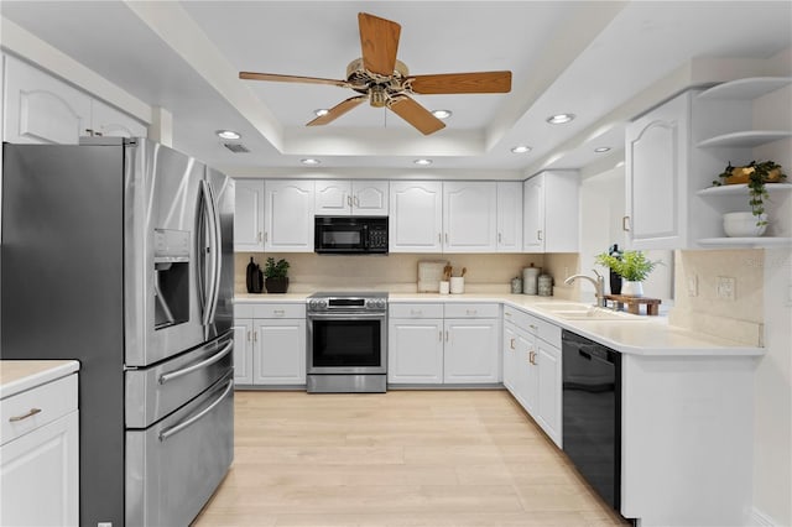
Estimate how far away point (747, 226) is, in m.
1.80
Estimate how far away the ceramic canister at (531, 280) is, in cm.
454.3
